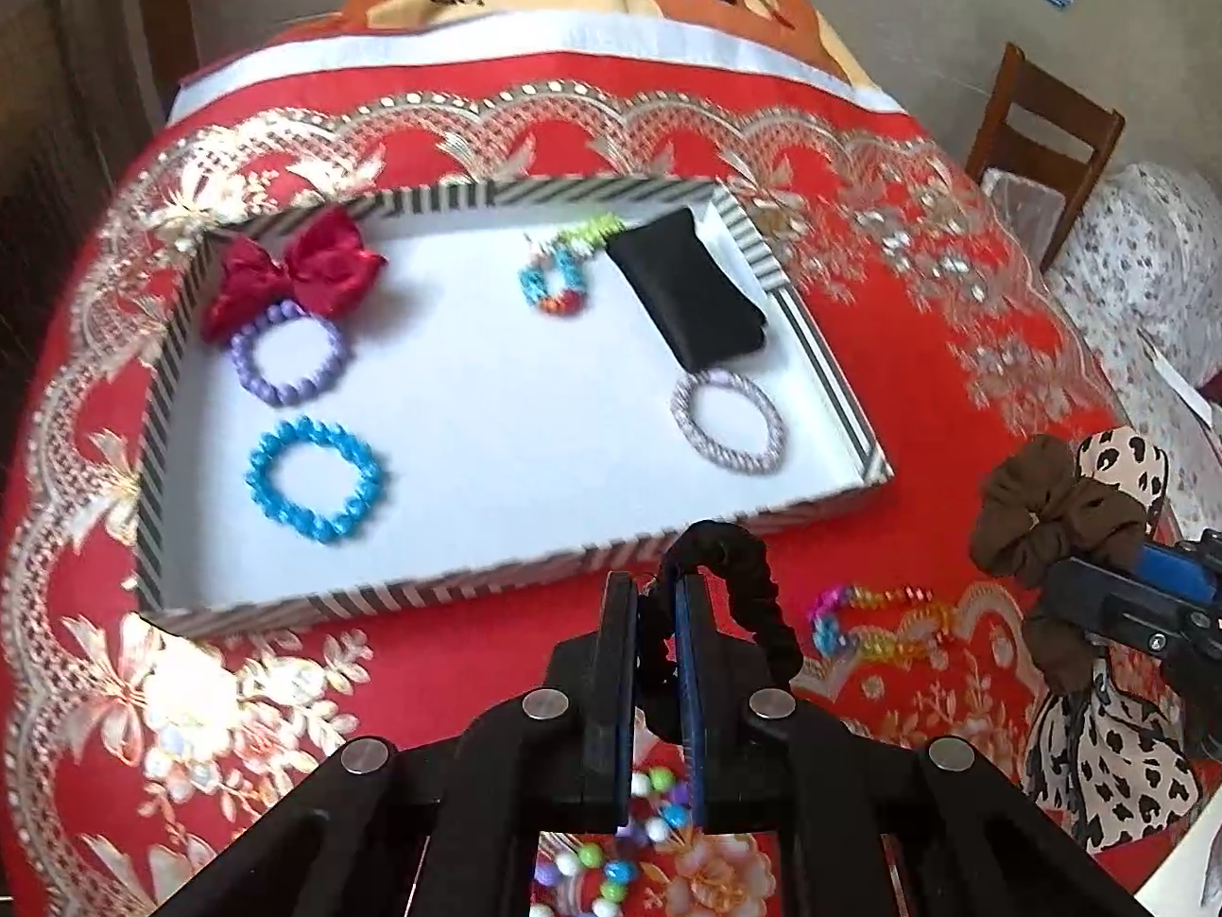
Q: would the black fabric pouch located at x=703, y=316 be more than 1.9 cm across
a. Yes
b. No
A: a
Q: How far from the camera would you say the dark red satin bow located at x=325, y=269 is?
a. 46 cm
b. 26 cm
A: b
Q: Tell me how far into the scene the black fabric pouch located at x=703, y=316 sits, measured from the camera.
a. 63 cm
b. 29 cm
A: b
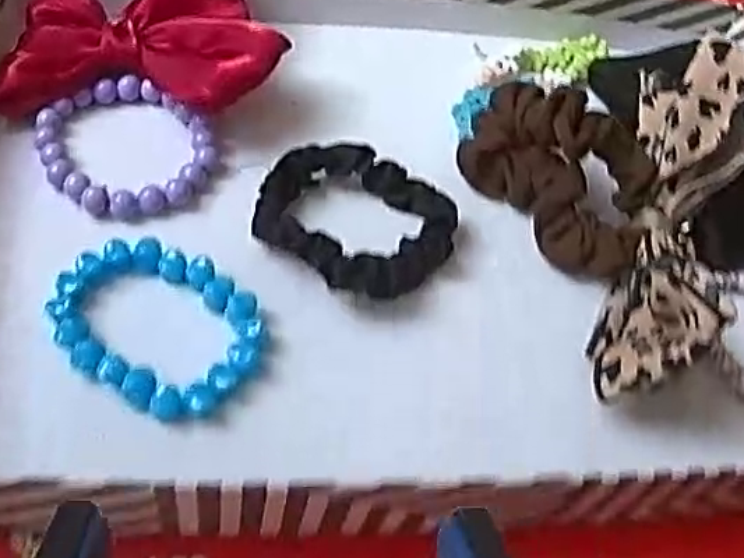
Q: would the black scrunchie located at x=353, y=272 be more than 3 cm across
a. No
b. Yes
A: b
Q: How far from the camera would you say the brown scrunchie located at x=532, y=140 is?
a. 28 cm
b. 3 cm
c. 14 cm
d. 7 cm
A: a
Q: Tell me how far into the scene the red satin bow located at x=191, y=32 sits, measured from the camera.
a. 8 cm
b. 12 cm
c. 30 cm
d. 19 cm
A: c
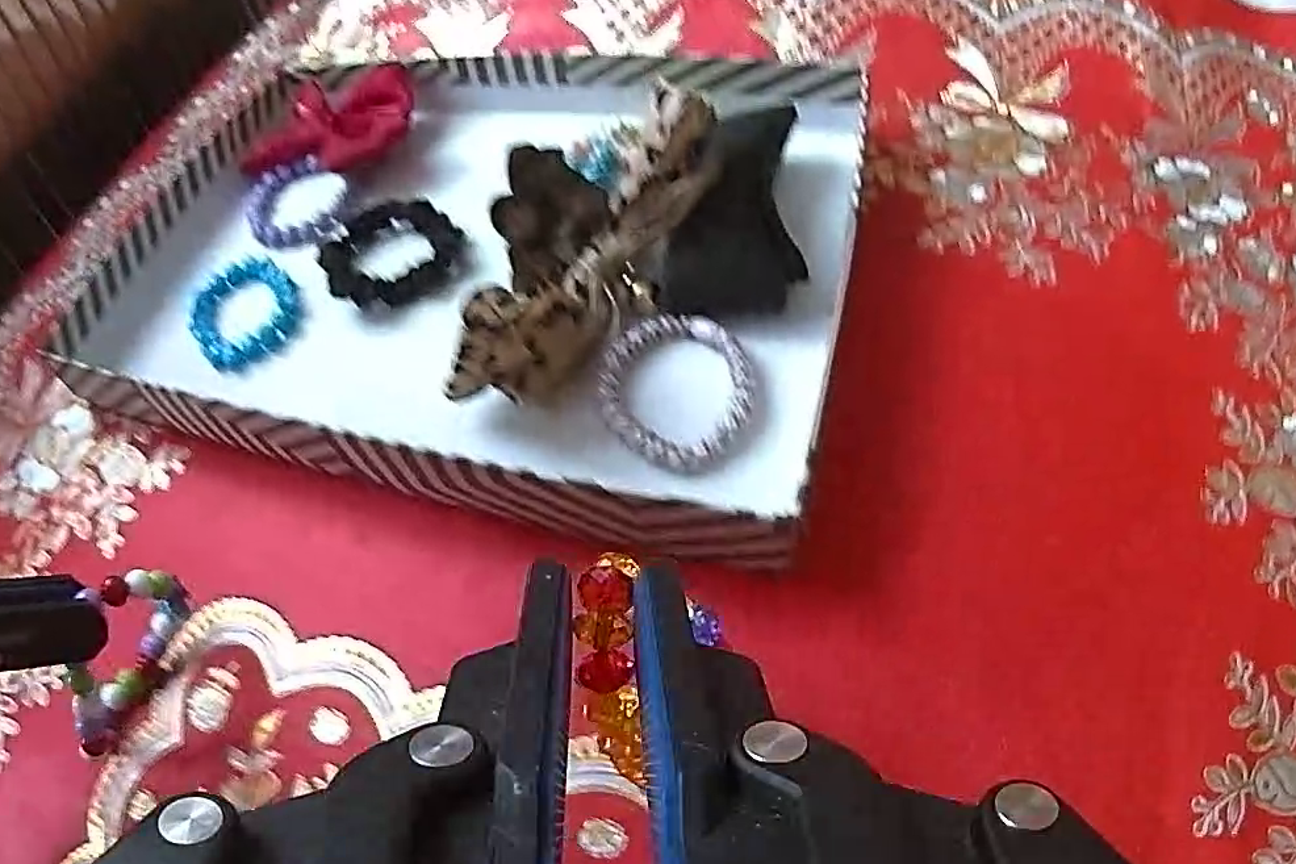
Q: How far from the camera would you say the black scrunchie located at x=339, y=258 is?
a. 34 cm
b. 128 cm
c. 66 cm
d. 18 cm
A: a
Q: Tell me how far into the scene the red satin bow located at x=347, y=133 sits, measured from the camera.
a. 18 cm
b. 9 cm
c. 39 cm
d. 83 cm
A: c
